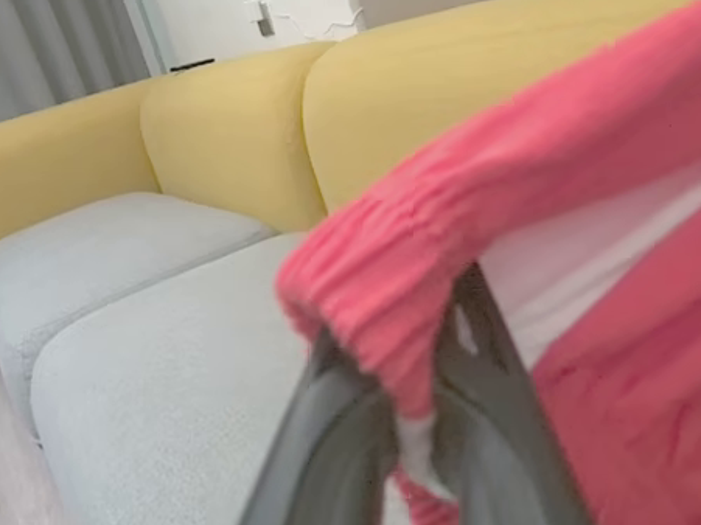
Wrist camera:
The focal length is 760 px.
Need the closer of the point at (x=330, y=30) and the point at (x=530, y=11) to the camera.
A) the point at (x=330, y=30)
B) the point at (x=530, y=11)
B)

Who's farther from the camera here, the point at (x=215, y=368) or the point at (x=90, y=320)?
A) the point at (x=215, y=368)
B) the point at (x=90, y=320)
B)

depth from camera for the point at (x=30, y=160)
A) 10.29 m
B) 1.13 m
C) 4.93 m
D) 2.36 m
D)

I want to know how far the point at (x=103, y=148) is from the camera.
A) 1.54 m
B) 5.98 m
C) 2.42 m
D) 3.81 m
C)

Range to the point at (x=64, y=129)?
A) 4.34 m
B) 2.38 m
B)

